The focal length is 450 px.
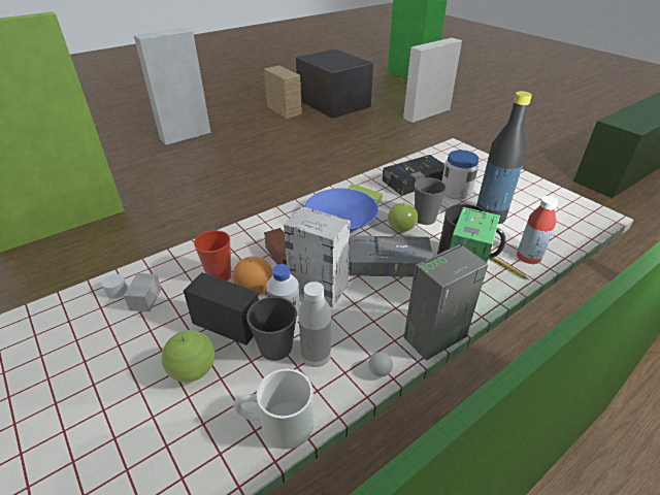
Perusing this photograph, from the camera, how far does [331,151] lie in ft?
8.92

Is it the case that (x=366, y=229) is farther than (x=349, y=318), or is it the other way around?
(x=366, y=229)

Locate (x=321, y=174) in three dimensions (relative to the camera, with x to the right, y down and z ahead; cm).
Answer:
(-4.9, -40.7, 249.2)

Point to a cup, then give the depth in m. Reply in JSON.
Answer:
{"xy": [218, 258], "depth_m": 0.855}

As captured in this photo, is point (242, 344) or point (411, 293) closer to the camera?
point (411, 293)

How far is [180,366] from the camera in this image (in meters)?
0.68

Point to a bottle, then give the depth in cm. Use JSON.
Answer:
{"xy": [537, 231], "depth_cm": 90.3}

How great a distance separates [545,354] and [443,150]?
100.7cm

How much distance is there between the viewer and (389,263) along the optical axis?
2.950 feet

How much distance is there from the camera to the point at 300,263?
32.44 inches

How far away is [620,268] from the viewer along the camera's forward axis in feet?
6.16

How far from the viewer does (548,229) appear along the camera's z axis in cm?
89.5

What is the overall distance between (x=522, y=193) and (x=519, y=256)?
0.932 feet

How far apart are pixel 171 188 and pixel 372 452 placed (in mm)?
1727

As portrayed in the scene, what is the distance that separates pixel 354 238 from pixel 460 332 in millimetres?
305

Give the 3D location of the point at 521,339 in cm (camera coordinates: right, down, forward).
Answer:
(67.9, 32.8, 158.1)

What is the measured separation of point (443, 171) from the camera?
1145 millimetres

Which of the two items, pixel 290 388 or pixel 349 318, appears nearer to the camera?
pixel 290 388

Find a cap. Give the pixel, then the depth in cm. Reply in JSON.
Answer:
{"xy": [114, 286], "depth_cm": 85.7}

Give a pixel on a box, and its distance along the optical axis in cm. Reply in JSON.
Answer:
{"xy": [142, 292], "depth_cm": 82.6}

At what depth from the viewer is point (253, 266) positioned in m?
0.84
